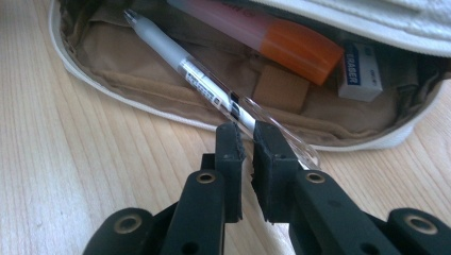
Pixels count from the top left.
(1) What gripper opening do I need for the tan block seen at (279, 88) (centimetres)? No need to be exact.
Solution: 3 centimetres wide.
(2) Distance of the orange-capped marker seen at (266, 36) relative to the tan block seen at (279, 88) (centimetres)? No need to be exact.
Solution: approx 3 centimetres
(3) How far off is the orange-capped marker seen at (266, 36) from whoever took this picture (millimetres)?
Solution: Approximately 126 millimetres.
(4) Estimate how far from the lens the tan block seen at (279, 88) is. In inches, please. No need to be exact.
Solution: Depth: 5 inches.
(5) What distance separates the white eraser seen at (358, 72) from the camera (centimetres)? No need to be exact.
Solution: Its depth is about 12 centimetres.
